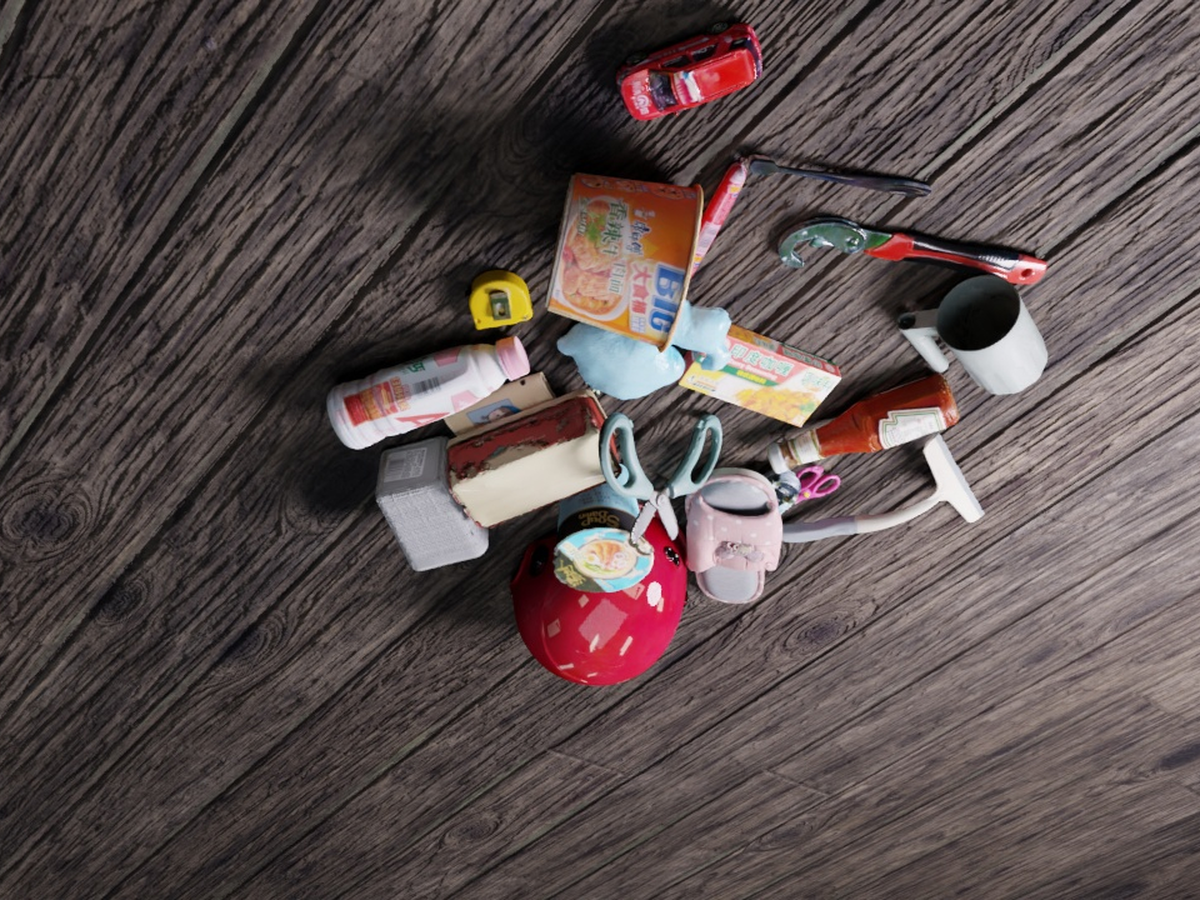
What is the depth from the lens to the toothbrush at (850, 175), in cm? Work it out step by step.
Edges: (748, 164), (930, 189)
Real size across the line of sight ≈ 16.6 cm
Apparent size = √((930 − 748)² + (189 − 164)²) = 184 px
Focal length ≈ 1150 px
Distance from the camera = focal length × real size / apparent size = 1150 × 16.6 / 184 = 103.8 cm
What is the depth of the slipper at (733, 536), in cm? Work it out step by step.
Edges: (733, 468), (733, 604)
Real size across the line of sight ≈ 16.0 cm
Apparent size = 604 − 468 = 136 px
Distance from the camera = focal length × real size / apparent size = 1150 × 16.0 / 136 = 135.3 cm
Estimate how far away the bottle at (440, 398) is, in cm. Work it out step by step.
Edges: (331, 425), (528, 356)
Real size across the line of sight ≈ 20.7 cm
Apparent size = √((528 − 331)² + (425 − 356)²) = 209 px
Distance from the camera = focal length × real size / apparent size = 1150 × 20.7 / 209 = 113.9 cm
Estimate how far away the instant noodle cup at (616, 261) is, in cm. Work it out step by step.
Edges: (638, 180), (611, 332)
Real size across the line of sight ≈ 13.4 cm
Apparent size = √((638 − 611)² + (332 − 180)²) = 154 px
Distance from the camera = focal length × real size / apparent size = 1150 × 13.4 / 154 = 100.1 cm
